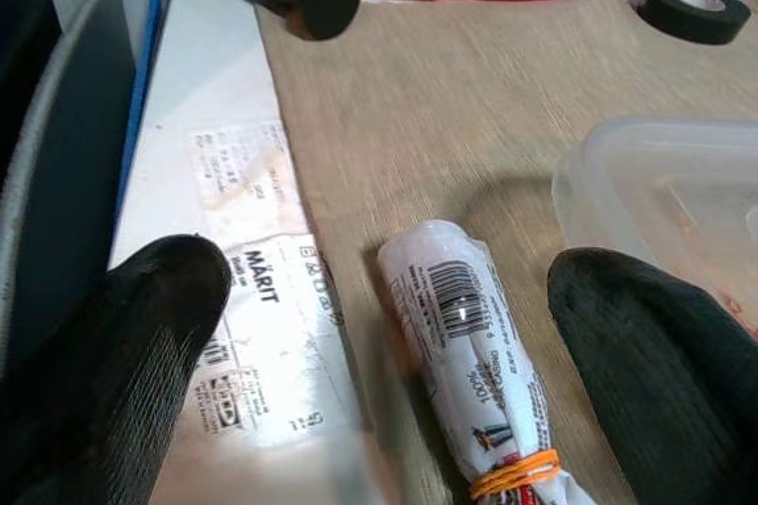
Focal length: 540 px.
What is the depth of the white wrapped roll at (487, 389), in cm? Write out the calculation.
True size ≈ 3.1 cm
Edges: (436, 413), (534, 368)
Apparent size = √((534 − 436)² + (413 − 368)²) = 108 px
Depth = focal length × true size / apparent size = 540 × 3.1 / 108 = 15.5 cm
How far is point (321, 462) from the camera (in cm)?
15.5
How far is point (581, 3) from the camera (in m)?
0.414
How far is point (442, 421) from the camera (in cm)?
15.6
